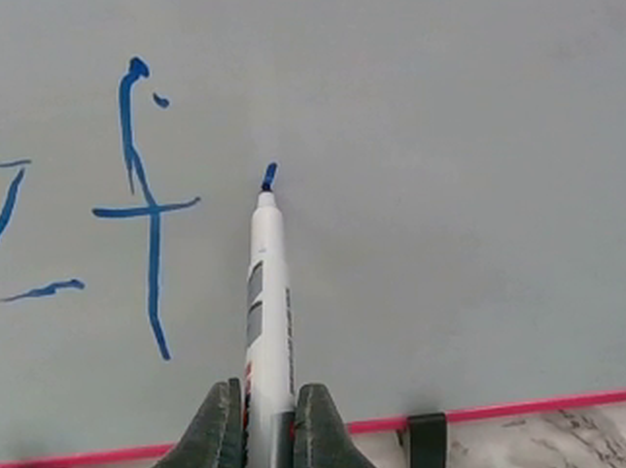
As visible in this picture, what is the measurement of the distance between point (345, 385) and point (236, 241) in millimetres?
69

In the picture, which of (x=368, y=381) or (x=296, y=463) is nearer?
(x=296, y=463)

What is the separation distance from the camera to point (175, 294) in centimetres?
22.3

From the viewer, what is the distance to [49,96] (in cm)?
18.4

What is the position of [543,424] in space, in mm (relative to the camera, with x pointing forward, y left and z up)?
(281, -87, -72)

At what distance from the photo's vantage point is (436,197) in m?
0.208

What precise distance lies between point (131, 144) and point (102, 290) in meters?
0.050

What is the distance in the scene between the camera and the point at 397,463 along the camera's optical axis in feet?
0.909

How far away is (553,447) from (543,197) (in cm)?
11.4

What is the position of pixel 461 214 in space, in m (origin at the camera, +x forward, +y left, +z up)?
(0.212, -0.041, 0.005)

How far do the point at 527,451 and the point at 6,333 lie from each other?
0.611 feet

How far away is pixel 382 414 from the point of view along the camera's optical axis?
0.858 ft

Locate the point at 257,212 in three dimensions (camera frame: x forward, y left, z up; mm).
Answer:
(193, 14, 5)

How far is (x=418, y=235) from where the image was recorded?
21.6 centimetres

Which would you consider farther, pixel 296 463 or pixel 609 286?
pixel 609 286

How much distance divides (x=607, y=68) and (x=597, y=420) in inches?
5.84

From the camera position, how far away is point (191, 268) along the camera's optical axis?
218 millimetres

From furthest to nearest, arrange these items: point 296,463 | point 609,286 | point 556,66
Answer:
1. point 609,286
2. point 556,66
3. point 296,463

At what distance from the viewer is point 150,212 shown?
0.674ft

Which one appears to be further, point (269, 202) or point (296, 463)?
point (269, 202)

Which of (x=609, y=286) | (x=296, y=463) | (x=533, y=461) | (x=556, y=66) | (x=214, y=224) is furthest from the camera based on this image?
(x=533, y=461)

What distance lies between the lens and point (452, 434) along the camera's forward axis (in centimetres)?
28.2

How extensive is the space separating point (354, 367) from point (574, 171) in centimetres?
9.2
